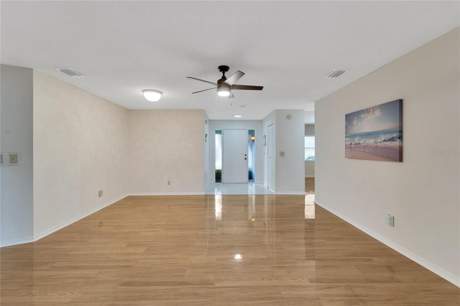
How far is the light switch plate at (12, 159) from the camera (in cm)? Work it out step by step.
Opposite edges: (7, 158), (20, 158)
Actual span ≈ 17.4 cm
Span in the image = 20 - 7 = 13 px
Focal length ≈ 210 px
Depth = focal length × actual span / span in the image = 210 × 17.4 / 13 = 281.1 cm
